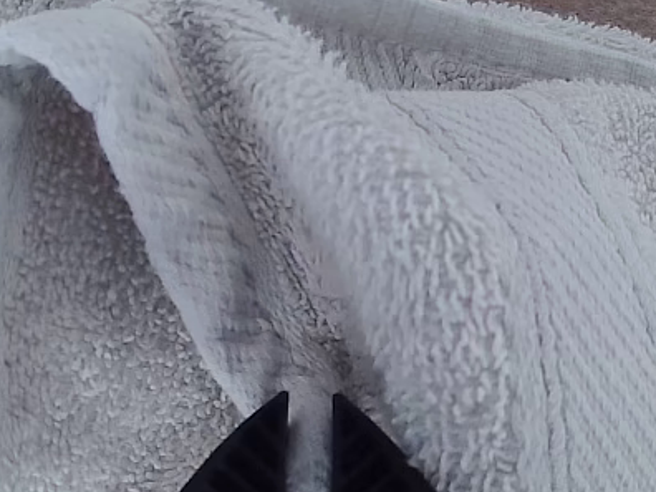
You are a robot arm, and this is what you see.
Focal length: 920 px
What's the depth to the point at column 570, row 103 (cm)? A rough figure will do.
The point at column 570, row 103 sits about 16 centimeters away.
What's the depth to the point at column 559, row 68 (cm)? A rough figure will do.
The point at column 559, row 68 sits about 16 centimeters away.
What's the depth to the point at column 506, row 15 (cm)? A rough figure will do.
The point at column 506, row 15 sits about 16 centimeters away.
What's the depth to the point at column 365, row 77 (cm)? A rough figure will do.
The point at column 365, row 77 sits about 16 centimeters away.
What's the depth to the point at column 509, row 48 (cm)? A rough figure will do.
The point at column 509, row 48 sits about 16 centimeters away.
